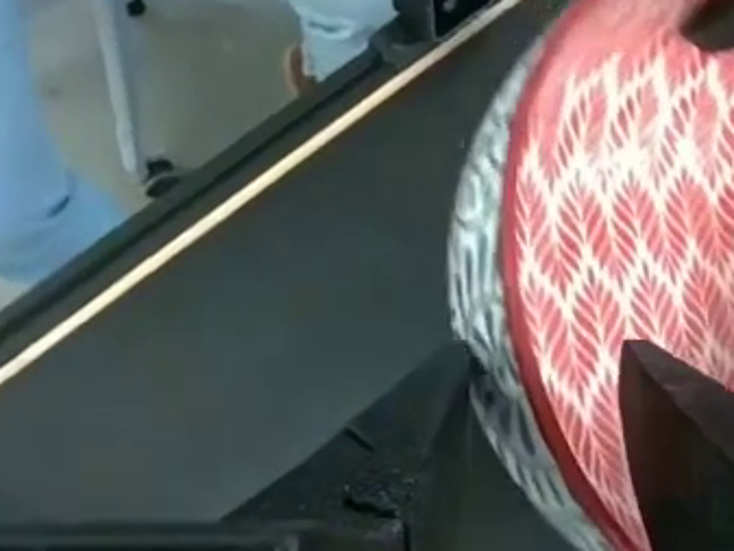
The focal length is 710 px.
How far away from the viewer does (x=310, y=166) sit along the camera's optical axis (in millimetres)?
337

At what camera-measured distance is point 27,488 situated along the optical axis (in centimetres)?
30.7

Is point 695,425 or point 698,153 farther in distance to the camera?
point 698,153

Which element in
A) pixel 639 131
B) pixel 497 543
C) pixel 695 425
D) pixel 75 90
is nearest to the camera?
pixel 695 425

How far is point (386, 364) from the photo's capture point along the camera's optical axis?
310 mm

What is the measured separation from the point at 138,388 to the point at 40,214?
0.42 meters

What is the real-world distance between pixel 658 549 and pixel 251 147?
0.29 m

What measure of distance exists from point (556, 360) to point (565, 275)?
0.02 m

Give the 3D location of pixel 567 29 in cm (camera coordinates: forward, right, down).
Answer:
(11.6, 3.4, -4.2)

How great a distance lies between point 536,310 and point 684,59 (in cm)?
6.5

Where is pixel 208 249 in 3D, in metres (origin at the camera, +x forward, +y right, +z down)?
(0.330, -0.068, -0.012)

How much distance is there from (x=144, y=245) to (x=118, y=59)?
0.88 m

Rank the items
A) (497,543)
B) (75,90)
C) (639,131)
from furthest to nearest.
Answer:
1. (75,90)
2. (497,543)
3. (639,131)

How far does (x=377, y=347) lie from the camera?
0.31 meters

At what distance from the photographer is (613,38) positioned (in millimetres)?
131

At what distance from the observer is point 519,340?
0.338 feet

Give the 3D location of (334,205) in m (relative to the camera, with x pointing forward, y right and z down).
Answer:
(0.331, -0.013, -0.032)

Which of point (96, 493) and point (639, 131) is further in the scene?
point (96, 493)

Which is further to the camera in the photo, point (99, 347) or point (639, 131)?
point (99, 347)

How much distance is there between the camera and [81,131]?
1220mm

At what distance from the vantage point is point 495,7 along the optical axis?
0.35 metres

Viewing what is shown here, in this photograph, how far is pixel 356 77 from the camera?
0.35m

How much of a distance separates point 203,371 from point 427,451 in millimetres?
257
